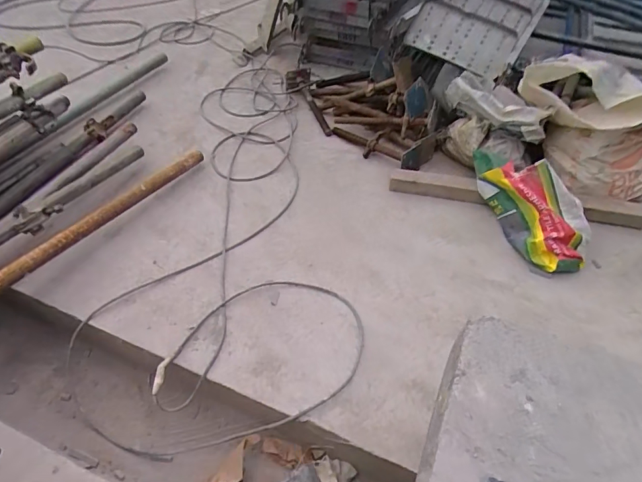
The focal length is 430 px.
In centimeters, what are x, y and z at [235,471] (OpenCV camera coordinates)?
(-22.6, 60.2, 110.8)

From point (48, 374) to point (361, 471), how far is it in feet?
3.334

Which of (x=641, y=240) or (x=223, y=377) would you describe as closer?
(x=223, y=377)

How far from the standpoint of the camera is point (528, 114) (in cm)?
151.9

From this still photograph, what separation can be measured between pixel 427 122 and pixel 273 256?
0.879m

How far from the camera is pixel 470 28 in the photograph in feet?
6.124

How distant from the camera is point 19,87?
1.551m

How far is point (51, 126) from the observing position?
163.1 centimetres

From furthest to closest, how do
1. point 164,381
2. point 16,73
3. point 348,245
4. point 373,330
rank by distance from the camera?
point 16,73, point 348,245, point 373,330, point 164,381

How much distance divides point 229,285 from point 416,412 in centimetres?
64.2

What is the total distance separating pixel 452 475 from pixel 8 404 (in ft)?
4.535

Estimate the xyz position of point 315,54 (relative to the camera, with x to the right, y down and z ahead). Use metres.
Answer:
(-0.033, -1.109, 2.555)

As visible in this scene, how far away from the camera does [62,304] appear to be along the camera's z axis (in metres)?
1.267

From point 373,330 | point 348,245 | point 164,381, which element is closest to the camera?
point 164,381

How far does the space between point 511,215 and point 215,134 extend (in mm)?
1263

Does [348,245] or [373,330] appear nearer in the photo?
[373,330]

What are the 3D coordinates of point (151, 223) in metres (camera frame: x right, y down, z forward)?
(-0.612, -0.063, 1.515)

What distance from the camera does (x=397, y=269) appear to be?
54.96 inches

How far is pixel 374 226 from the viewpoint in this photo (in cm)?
153.7

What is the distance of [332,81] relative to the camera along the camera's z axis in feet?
7.346

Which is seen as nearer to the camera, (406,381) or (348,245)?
(406,381)

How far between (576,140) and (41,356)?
1962 millimetres

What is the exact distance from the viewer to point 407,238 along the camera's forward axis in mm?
1511
